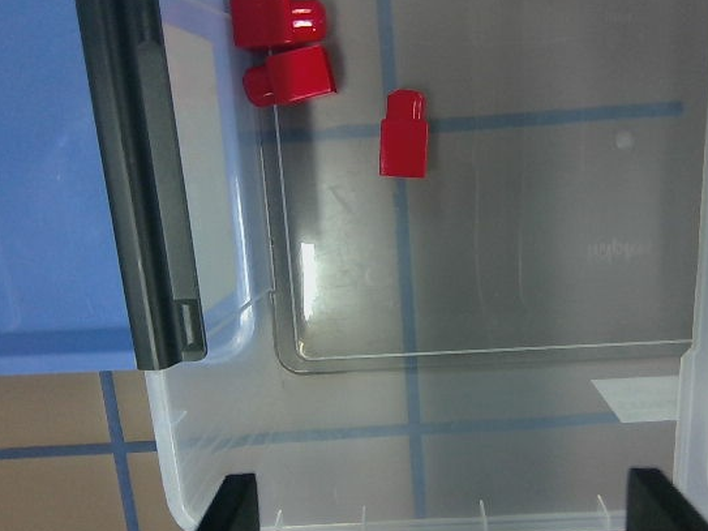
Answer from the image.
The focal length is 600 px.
how far is the red block at (404, 128) in front of gripper along the direction its pointing
I need it in cm. Reply in plain English.
Answer:
Estimated 24.8 centimetres.
lateral offset of the red block at (404, 128) from the gripper fingers? I need it in cm. Reply in plain English.
Answer:
It comes to 0.6 centimetres left.
image from the wrist: is it up or down to get on the red block at (404, 128)
Reply in plain English.
Answer:
Go up to aim at the red block at (404, 128).
